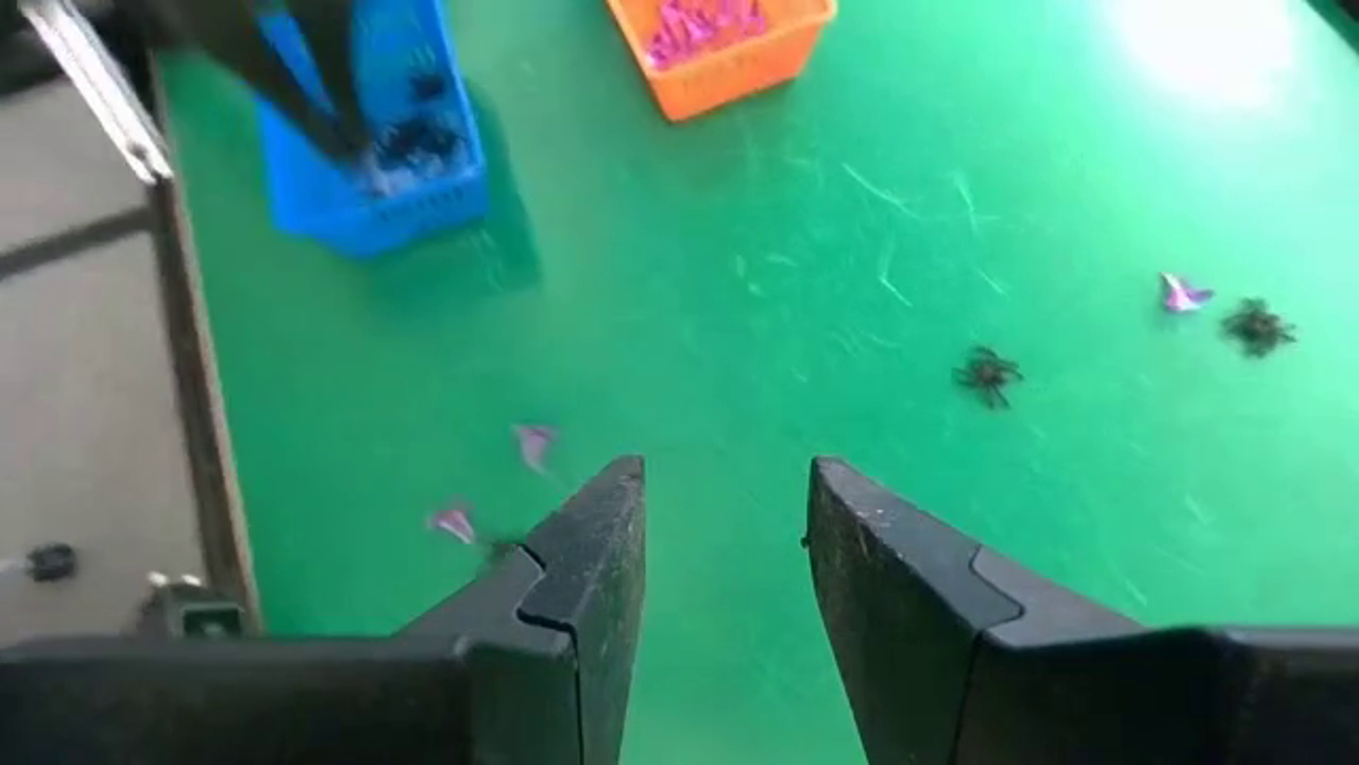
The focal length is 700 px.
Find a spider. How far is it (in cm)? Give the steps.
Location: (1258, 328)
Edges: (1239, 309), (1275, 345)
Span in pixels = sqrt((1275 - 1239)^2 + (345 - 309)^2) = 51 px
Physical span ≈ 2.5 cm
Depth = focal length * physical span / span in pixels = 700 * 2.5 / 51 = 34.3 cm
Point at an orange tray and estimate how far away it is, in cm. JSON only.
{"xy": [761, 62], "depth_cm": 39.8}
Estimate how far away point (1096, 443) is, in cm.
35.0
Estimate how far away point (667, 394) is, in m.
0.374
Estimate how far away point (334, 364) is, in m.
0.393
